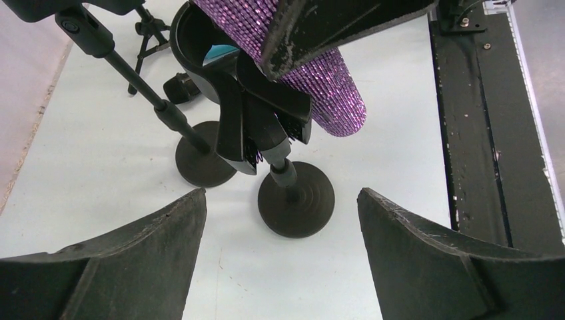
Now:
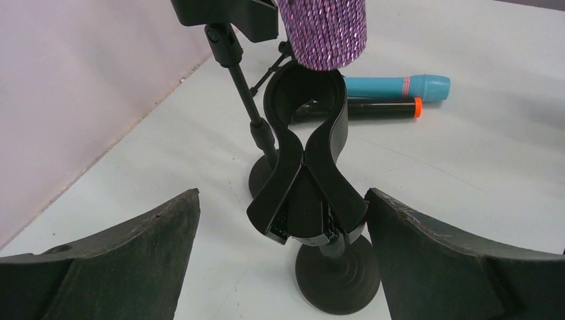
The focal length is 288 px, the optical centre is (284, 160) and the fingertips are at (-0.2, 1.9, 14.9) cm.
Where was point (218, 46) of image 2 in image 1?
[81, 36]
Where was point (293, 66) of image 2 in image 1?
[189, 7]
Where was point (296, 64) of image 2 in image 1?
[191, 4]
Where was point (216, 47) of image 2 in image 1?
[79, 37]
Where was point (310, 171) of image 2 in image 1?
[252, 93]
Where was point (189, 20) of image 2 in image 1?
[32, 14]
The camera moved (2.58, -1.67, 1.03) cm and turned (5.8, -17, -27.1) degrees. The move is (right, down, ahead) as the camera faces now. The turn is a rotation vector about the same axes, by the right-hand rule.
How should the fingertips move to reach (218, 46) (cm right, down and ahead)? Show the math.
In image 1: (81, 36)
Lens distortion: small
With the camera's turn undone = (81, 36) rotated by (-5.8, 17, 27.1) degrees = (250, 32)
Shift in x = 250 − 218 = 32 px
Pixels from centre = 250 − 284 = -34 px
Depth = (focal length × move right − pixels from centre × move ahead) / shift = (288 × 2.58 − (-34) × 1.03) / 32 = (743.04 − (-35.02)) / 32 = 778.06 / 32 = 24.3 cm
Right of the camera ≈ -5.7 cm
Down from the camera ≈ -9.7 cm
Offset = (right, down, depth) − fingertips = (-5.7, -9.7, 24.3) − (-0.2, 1.9, 14.9) = (-5.5, -11.6, 9.4) cm
Would closing now pinch that exact spot? no
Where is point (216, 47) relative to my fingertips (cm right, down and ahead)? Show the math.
In image 1: (79, 37)
Lens distortion: small
With the camera's turn undone = (79, 37) rotated by (-5.8, 17, 27.1) degrees = (248, 32)
Shift in x = 248 − 216 = 32 px
Pixels from centre = 248 − 284 = -36 px
Depth = (focal length × move right − pixels from centre × move ahead) / shift = (288 × 2.58 − (-36) × 1.03) / 32 = (743.04 − (-37.08)) / 32 = 780.12 / 32 = 24.4 cm
Right of the camera = (x − centre x) × depth / focal length = (216 − 284) × 24.4 / 288 = -5.8 cm
Down from the camera = (y − centre y) × depth / focal length = (47 − 160) × 24.4 / 288 = -9.6 cm
Offset = (right, down, depth) − fingertips = (-5.8, -9.6, 24.4) − (-0.2, 1.9, 14.9) = (-5.6, -11.5, 9.5) cm
Would closing now pinch that exact spot? no
